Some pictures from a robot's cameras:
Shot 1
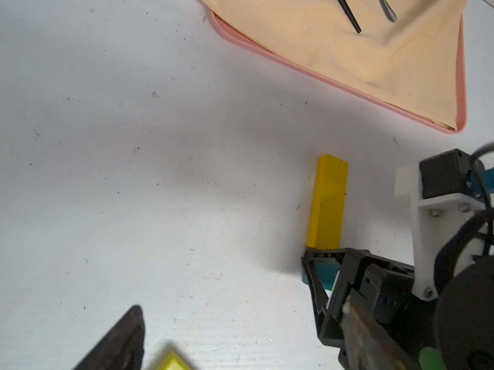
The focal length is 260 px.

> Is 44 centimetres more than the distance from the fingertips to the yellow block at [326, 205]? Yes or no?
Yes.
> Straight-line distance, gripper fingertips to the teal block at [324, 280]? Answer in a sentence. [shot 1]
The distance from the fingertips to the teal block at [324, 280] is 14.7 centimetres.
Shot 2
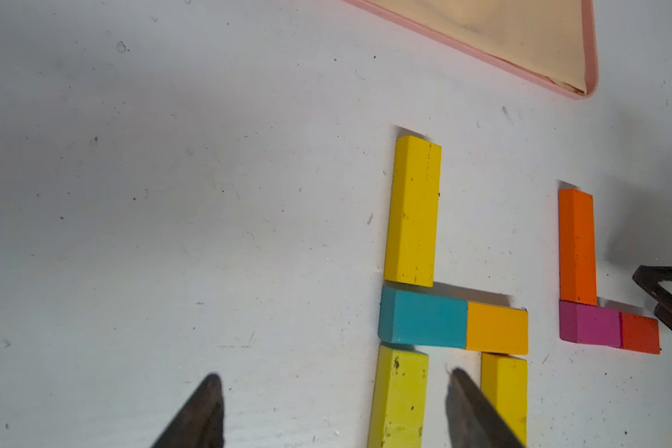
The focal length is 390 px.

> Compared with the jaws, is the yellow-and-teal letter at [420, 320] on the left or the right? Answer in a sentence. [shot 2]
Relative to the gripper, the yellow-and-teal letter at [420, 320] is on the right.
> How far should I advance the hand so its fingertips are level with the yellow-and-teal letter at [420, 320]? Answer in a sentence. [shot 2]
Along where the gripper points, the separation between its tips and the yellow-and-teal letter at [420, 320] is 11.1 centimetres.
